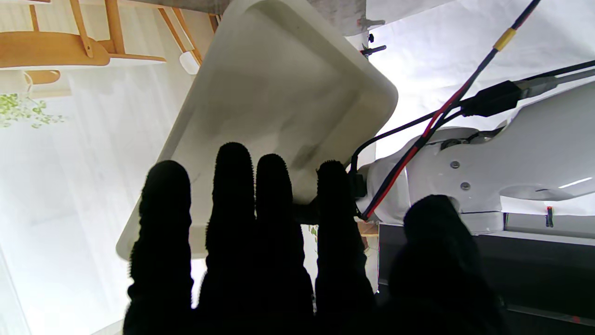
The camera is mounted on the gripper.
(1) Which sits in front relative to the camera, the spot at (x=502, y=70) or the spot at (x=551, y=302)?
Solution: the spot at (x=502, y=70)
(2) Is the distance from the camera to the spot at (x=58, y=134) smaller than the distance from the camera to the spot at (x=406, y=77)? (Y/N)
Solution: Y
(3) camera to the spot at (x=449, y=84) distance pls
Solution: 1.48 m
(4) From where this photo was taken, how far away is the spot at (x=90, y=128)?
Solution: 0.40 m
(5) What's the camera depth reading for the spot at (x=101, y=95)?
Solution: 0.42 m
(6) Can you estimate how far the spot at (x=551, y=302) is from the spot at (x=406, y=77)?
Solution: 2.02 m
